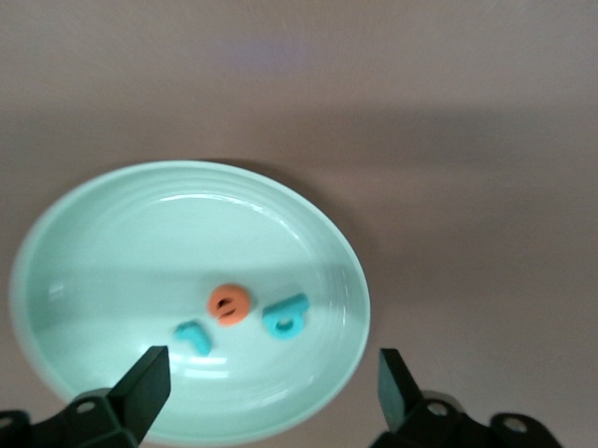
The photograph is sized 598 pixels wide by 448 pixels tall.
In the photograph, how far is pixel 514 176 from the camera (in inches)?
8.37

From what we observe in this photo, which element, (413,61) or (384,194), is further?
(384,194)

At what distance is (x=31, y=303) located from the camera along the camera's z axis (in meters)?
0.20

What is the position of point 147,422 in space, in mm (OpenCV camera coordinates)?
(-55, 70, 128)

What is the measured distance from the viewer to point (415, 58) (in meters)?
0.18

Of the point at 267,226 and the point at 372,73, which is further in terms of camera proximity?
the point at 267,226

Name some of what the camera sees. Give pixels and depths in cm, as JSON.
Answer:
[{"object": "green plate", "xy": [113, 224], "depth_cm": 20.1}]

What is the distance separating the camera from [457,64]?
18.6 centimetres

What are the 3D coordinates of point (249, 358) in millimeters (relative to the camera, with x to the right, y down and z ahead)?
(-36, 92, 248)

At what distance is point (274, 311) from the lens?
229mm

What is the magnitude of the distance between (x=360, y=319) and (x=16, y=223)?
20.9cm

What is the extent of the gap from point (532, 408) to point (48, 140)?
0.39 metres

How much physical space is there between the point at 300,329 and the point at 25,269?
15.9 cm

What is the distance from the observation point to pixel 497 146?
0.672 feet

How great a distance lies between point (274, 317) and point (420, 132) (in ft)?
0.47

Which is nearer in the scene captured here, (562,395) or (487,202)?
(487,202)

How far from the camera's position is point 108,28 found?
171 mm

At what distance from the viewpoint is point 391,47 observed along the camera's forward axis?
0.595 feet
